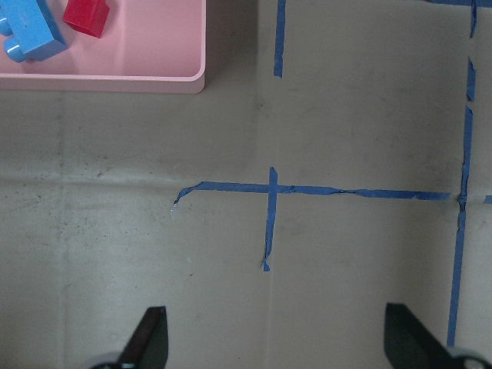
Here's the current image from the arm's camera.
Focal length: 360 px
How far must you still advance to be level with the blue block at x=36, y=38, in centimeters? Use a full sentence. Measured along the approach axis, the fingertips are short of the blue block at x=36, y=38 by 23.8cm.
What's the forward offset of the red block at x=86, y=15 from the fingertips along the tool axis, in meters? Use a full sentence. For the fingertips to be even with the red block at x=86, y=15, the arm must advance 0.243m.
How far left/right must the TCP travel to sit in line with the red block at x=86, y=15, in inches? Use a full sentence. For the fingers to line up with the red block at x=86, y=15, the hand should shift 7.2in left.
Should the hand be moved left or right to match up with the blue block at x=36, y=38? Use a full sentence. The lateral correction needed for the blue block at x=36, y=38 is to the left.
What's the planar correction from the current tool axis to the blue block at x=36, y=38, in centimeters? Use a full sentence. In the tool frame, pointing the fingers straight at the blue block at x=36, y=38 calls for a shift of 23.6cm left and 18.7cm up.
